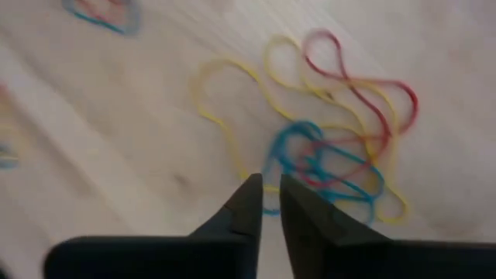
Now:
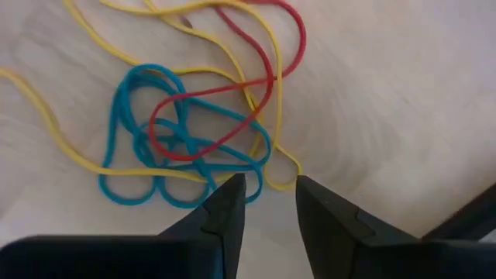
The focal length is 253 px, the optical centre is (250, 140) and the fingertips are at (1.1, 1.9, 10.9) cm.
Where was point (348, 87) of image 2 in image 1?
[455, 146]
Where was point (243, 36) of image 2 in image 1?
[369, 106]
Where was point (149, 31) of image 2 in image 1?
[305, 100]
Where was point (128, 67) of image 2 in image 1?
[286, 120]
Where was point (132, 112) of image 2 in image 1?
[284, 150]
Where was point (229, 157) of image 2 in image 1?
[348, 189]
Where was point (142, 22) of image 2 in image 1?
[300, 94]
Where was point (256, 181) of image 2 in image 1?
[368, 211]
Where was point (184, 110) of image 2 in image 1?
[320, 152]
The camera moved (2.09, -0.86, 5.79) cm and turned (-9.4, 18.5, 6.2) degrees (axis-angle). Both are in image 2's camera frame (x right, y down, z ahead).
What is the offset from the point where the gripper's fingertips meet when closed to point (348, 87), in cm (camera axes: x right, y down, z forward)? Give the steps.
Match in image 1: (455, 146)
Lens distortion: small
Corrected for the turn = (455, 146) rotated by (9.4, -18.5, -6.2) degrees = (344, 92)
Shift in y = 92 − 87 = 5 px, too small to triangulate
Estimated depth ≈ 12.2 cm
Right of the camera = (x − centre x) × depth / focal length = (348 − 250) × 12.2 / 253 = 4.7 cm
Down from the camera = (y − centre y) × depth / focal length = (87 − 140) × 12.2 / 253 = -2.6 cm
From the fingertips = (right, down, depth) − fingertips = (4.7, -2.6, 12.2) − (1.1, 1.9, 10.9) = (3.6, -4.5, 1.3) cm
If I closed now, would that point be between the fingertips? no
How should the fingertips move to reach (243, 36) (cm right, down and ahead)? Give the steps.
Match in image 1: (369, 106)
Lens distortion: small
Corrected for the turn = (369, 106) rotated by (9.4, -18.5, -6.2) degrees = (276, 59)
Shift in x = 276 − 243 = 33 px
Pixels from centre = 276 − 250 = 26 px
Depth = (focal length × move right − pixels from centre × move ahead) / shift = (253 × 2.09 − 26 × 5.79) / 33 = (528.77 − 150.54) / 33 = 378.23 / 33 = 11.5 cm
Right of the camera = (x − centre x) × depth / focal length = (243 − 250) × 11.5 / 253 = -0.3 cm
Down from the camera = (y − centre y) × depth / focal length = (36 − 140) × 11.5 / 253 = -4.7 cm
From the fingertips = (right, down, depth) − fingertips = (-0.3, -4.7, 11.5) − (1.1, 1.9, 10.9) = (-1.4, -6.6, 0.6) cm
If I closed now, would that point be between the fingertips? no
